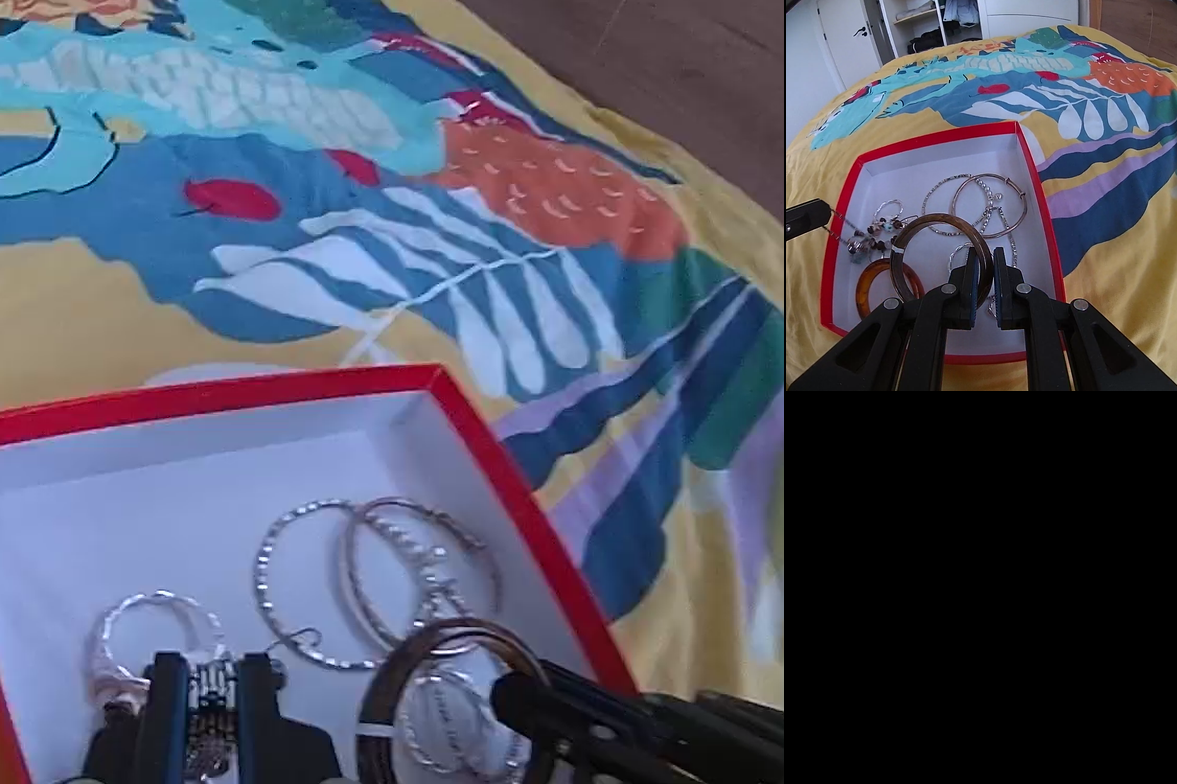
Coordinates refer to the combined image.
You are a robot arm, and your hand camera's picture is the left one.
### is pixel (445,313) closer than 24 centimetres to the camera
No.

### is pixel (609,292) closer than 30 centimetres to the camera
No.

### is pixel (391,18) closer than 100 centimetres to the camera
Yes.

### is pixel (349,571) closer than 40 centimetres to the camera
Yes.

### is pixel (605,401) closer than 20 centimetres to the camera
No.

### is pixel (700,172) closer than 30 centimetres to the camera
No.

